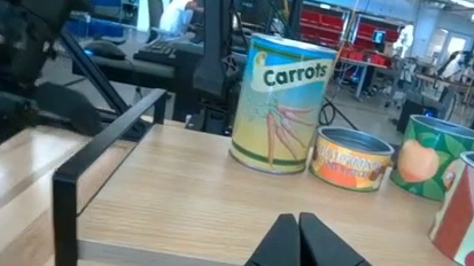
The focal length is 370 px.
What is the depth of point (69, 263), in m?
0.195
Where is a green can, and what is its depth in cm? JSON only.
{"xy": [437, 139], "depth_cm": 32.3}
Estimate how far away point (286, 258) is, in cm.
7.4
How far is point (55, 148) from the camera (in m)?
0.613
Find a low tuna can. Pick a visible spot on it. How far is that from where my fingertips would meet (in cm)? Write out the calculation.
Where the fingertips would meet: at (289, 232), depth: about 10.9 cm
Low tuna can: at (350, 155), depth: about 31.0 cm
Forward = object depth - fingertip depth = 31.0 - 10.9 = 20.1 cm
Right of the fingertips: about 7.1 cm
Down from the fingertips: about -3.1 cm
Total distance = sqrt(forward^2 + right^2 + down^2) = sqrt(20.1^2 + 7.1^2 + (-3.1)^2) = 21.5 cm
